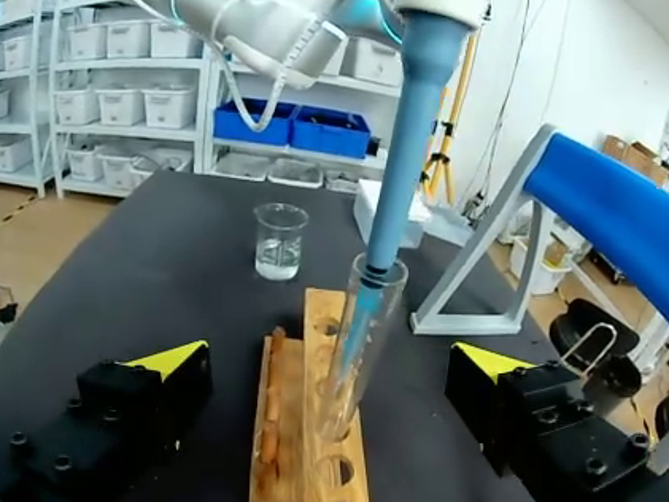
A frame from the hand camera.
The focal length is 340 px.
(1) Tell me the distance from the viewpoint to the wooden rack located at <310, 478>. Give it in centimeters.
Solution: 15 cm.
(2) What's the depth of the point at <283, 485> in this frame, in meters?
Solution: 0.20 m.
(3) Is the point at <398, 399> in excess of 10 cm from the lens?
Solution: Yes.
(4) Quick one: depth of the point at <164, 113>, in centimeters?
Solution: 162 cm.
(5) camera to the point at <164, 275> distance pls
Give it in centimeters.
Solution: 39 cm.
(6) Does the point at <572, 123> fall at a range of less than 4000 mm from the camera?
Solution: Yes.
